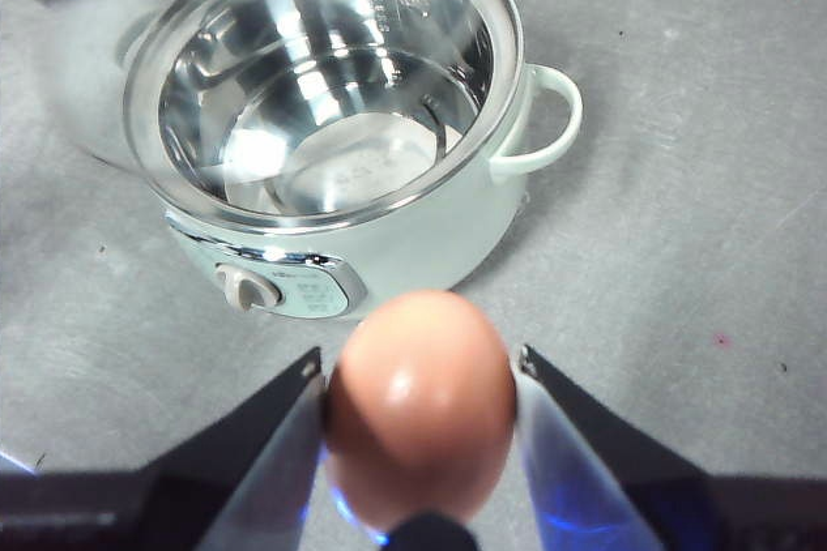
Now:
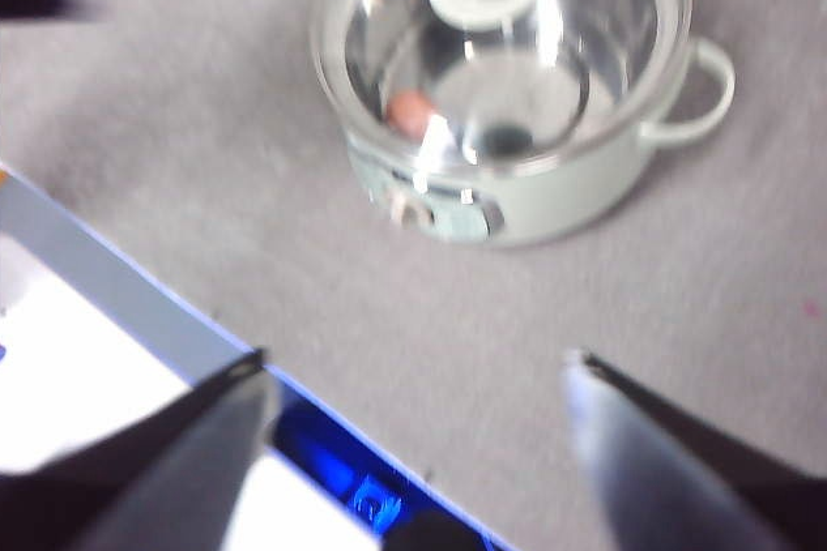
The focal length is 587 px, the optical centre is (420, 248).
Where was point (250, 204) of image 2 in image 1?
[81, 316]
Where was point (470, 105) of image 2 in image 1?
[324, 169]
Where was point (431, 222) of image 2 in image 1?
[280, 299]
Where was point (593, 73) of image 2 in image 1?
[448, 121]
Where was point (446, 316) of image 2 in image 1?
hidden
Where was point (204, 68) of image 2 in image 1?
[30, 172]
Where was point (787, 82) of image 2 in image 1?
[647, 111]
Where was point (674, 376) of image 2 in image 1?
hidden
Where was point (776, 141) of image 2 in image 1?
[648, 169]
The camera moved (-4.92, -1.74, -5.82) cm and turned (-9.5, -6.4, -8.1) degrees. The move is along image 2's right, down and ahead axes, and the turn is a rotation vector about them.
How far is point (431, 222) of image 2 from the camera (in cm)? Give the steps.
Same point in image 1: (280, 299)
Lens distortion: small
With the camera's turn undone = (280, 299) rotated by (9.5, 6.4, 8.1) degrees = (349, 186)
Disparity in x = 349 - 431 = -82 px
Pixels from centre = 349 - 420 = -71 px
Depth = (focal length · move right - pixels from centre · move ahead) / disparity = (587 · (-4.92) - (-71) · (-5.82)) / (-82) = (-2888.04 - 413.22) / (-82) = -3301.26 / (-82) = 40.3 cm
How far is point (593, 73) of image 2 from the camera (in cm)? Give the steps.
Same point in image 1: (448, 121)
Lens distortion: small
With the camera's turn undone = (448, 121) rotated by (9.5, 6.4, 8.1) degrees = (544, 22)
Disparity in y = 22 - 73 = -51 px
Pixels from centre = 22 - 248 = -226 px
Depth = (focal length · move down - pixels from centre · move ahead) / disparity = (587 · (-1.74) - (-226) · (-5.82)) / (-51) = (-1021.38 - 1315.32) / (-51) = -2336.7 / (-51) = 45.8 cm
